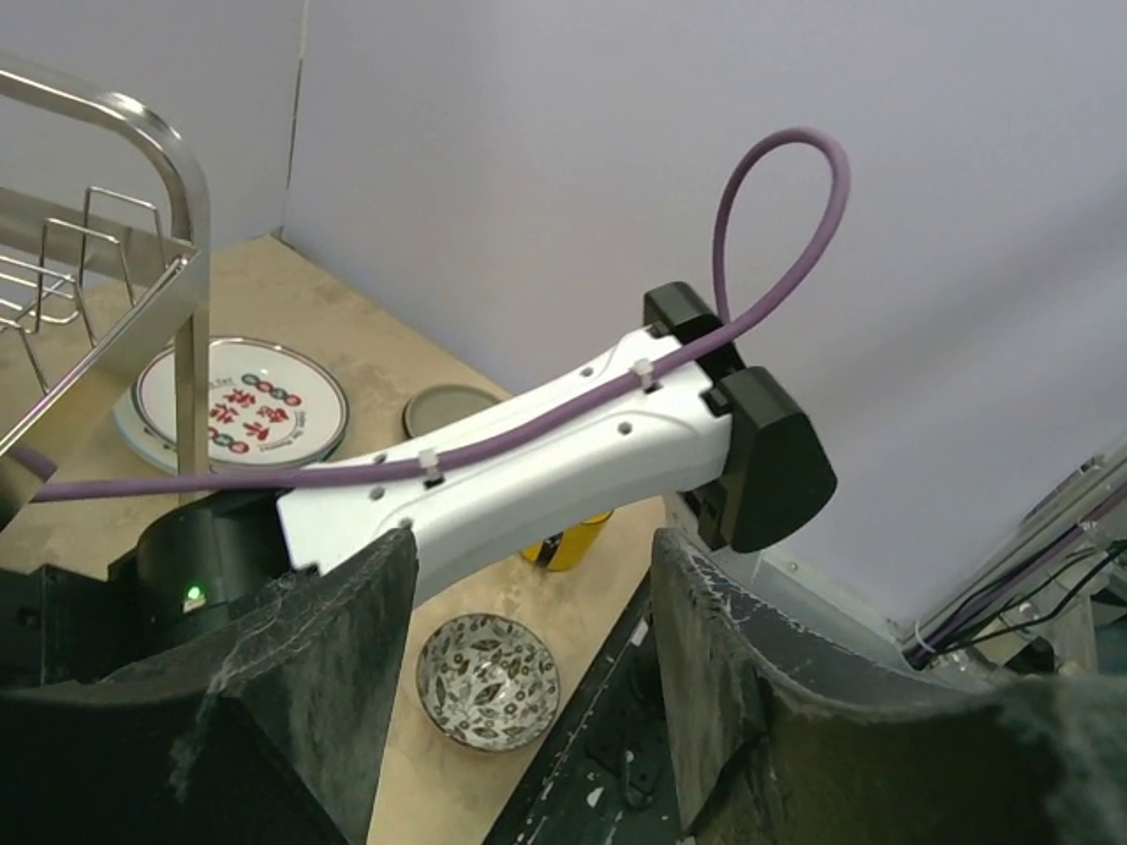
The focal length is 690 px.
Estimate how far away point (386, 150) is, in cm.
87.5
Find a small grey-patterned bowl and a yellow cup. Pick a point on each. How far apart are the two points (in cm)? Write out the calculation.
Small grey-patterned bowl: pixel (486, 676), depth ≈ 59.3 cm
Yellow cup: pixel (560, 553), depth ≈ 68.9 cm
Gap in the image plane ≈ 11.0 cm
Depth gap = 68.9 − 59.3 = 9.6 cm
Straight-line distance = √(gap in the image plane² + depth gap²) = √(11.0² + 9.6²) = 14.6 cm
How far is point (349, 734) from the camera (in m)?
0.10
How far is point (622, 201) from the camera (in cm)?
75.6
